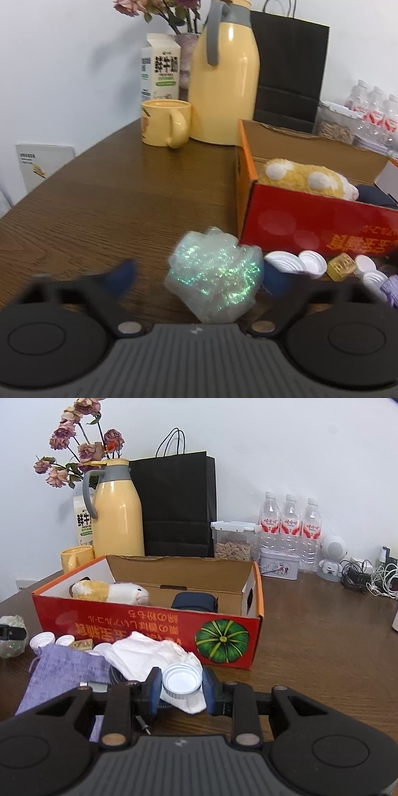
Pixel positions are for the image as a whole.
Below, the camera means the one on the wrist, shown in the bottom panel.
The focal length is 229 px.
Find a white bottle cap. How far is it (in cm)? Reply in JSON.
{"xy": [182, 680], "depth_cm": 13.6}
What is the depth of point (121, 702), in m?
0.079
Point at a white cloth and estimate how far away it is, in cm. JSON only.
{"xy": [151, 654], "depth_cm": 23.3}
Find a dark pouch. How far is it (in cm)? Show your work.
Pixel: (195, 602)
Edge pixels: (173, 599), (218, 603)
Size in pixels = sqrt((218 - 173)**2 + (603 - 599)**2) = 45 px
Actual size ~ 6.9 cm
Distance from the camera = focal length * actual size / size in pixels = 229 * 6.9 / 45 = 35.1 cm
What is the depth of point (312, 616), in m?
0.370
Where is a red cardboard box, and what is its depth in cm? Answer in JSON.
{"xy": [151, 626], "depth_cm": 25.8}
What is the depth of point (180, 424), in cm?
52.9
